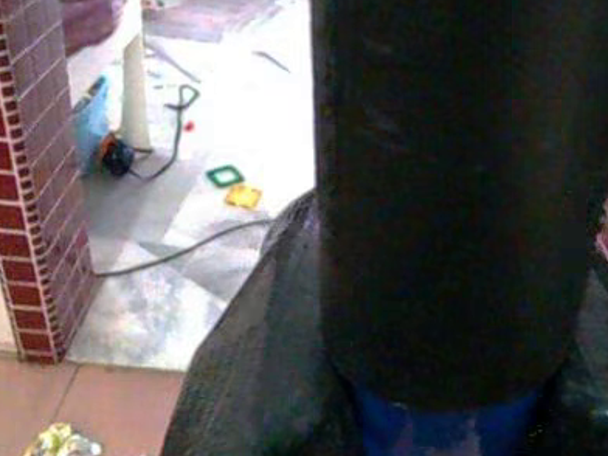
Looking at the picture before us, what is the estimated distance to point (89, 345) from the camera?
1094 mm

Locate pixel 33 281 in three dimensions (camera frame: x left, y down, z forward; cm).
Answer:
(38.0, 7.2, 94.4)

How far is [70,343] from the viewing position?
3.559 feet

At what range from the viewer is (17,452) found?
0.949 metres

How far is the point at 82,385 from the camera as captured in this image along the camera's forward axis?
3.387 feet

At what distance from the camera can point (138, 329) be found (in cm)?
112.7

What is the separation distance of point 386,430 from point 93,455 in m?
0.977

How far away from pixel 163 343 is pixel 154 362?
3.9cm

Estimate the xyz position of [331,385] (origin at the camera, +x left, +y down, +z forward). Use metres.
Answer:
(-0.003, 0.014, 0.060)

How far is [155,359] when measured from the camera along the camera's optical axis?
3.547 ft

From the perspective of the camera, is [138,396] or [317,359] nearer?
[317,359]

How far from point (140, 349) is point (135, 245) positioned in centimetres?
26.2

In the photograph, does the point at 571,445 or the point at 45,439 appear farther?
the point at 45,439

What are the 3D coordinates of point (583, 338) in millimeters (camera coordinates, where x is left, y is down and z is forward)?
(-28, 11, 62)

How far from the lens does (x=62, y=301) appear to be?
102.7cm

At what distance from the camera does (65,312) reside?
1041 mm

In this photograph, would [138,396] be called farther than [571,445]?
Yes

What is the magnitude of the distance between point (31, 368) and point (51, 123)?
1.313ft

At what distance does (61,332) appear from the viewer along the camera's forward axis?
103.8cm

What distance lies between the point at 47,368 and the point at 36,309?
0.404ft

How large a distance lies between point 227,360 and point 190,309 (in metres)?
1.129
